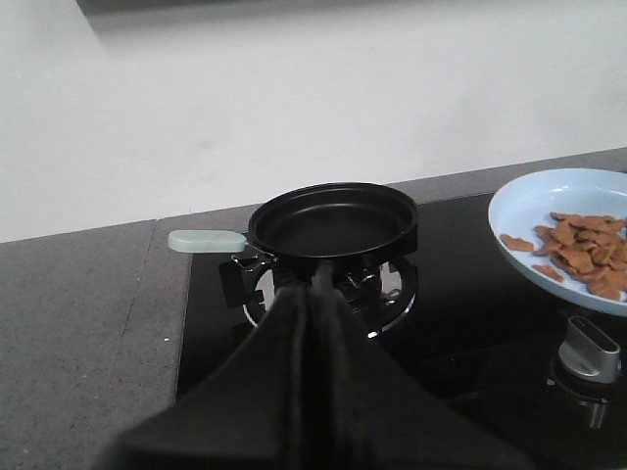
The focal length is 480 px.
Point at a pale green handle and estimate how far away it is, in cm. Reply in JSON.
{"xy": [181, 240], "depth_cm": 37.9}
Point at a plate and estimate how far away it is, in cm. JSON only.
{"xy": [523, 205], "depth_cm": 43.3}
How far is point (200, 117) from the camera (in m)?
0.67
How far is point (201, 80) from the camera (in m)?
0.65
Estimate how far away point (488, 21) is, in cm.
68.3
